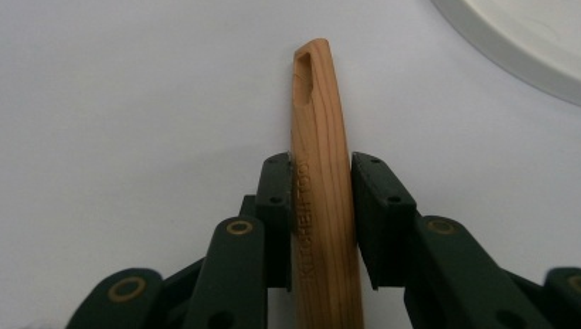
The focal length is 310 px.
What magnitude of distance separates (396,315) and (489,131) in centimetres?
8.1

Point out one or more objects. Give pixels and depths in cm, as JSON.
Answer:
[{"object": "wooden handle", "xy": [319, 197], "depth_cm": 8.9}]

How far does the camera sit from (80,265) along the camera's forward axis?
109 mm

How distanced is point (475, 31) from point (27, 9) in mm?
193

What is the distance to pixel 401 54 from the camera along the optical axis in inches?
5.14

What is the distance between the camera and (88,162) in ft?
0.384

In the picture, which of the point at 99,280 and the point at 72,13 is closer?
the point at 99,280

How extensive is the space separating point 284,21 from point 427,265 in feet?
0.371

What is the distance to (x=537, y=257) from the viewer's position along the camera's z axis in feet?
0.372

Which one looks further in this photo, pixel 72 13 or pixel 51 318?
pixel 72 13

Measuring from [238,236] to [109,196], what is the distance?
73mm

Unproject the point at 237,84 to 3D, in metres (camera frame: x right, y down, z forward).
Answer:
(-0.022, -0.033, 0.126)

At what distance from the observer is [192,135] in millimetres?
120

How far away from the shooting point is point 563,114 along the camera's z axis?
12.7cm

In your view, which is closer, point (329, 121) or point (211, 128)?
point (329, 121)

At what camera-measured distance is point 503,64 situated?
0.128 meters

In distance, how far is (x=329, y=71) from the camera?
0.315 feet

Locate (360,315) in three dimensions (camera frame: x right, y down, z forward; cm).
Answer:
(2.0, 4.2, 8.6)
